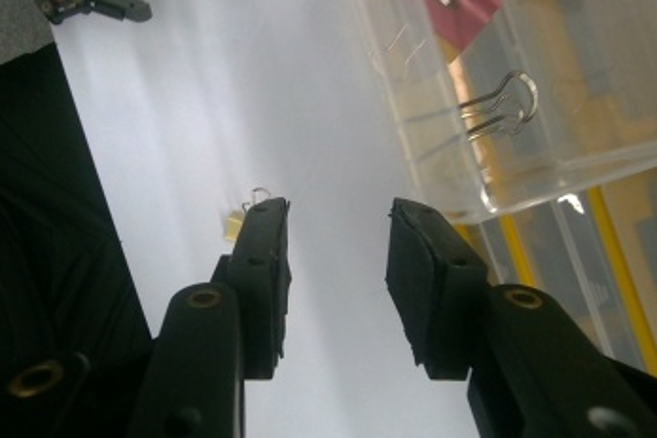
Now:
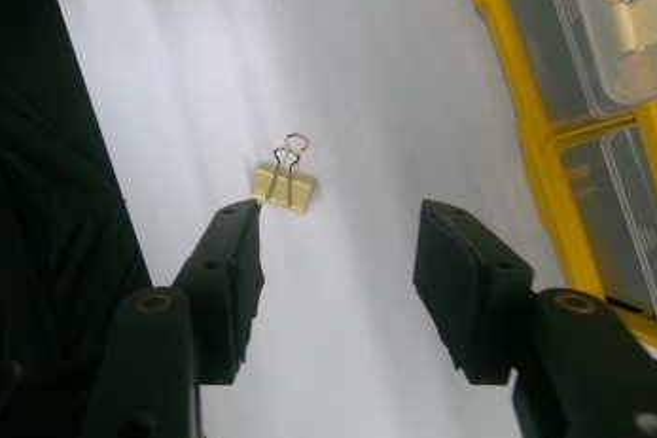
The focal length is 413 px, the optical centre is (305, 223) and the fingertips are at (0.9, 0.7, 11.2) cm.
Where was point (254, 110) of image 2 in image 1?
[227, 169]
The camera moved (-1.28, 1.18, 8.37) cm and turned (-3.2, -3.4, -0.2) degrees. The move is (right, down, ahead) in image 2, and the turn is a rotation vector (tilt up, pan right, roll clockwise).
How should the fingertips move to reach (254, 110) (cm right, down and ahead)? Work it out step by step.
In image 1: (227, 169)
Lens distortion: small
Corrected for the turn = (227, 169) rotated by (3.2, 3.4, 0.2) degrees = (252, 146)
Parallax in y = 146 - 110 = 36 px
Pixels from centre = 146 - 223 = -77 px
Depth = (focal length * move down - pixels from centre * move ahead) / parallax = (413 * 1.18 - (-77) * 8.37) / 36 = (487.34 - (-644.49)) / 36 = 1131.83 / 36 = 31.4 cm
Right of the camera = (x - centre x) * depth / focal length = (254 - 305) * 31.4 / 413 = -3.9 cm
Down from the camera = (y - centre y) * depth / focal length = (110 - 223) * 31.4 / 413 = -8.6 cm
From the fingertips = (right, down, depth) - fingertips = (-3.9, -8.6, 31.4) - (0.9, 0.7, 11.2) = (-4.8, -9.3, 20.2) cm
Between the fingers? no
